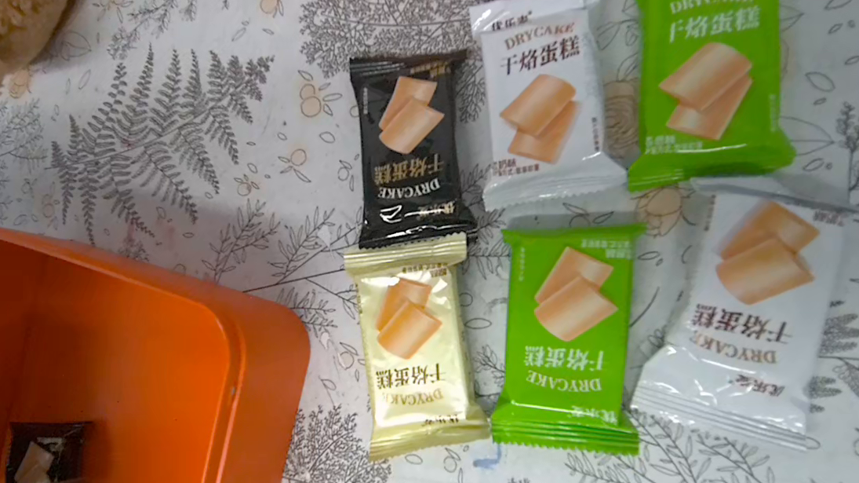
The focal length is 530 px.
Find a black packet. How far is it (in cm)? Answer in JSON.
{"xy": [412, 184], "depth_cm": 22.4}
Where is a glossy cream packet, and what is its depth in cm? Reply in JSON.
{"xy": [427, 410], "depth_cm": 21.8}
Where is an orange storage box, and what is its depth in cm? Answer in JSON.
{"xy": [62, 331], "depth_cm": 30.6}
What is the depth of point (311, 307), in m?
0.255
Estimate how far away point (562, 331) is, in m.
0.201
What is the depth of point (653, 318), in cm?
20.4
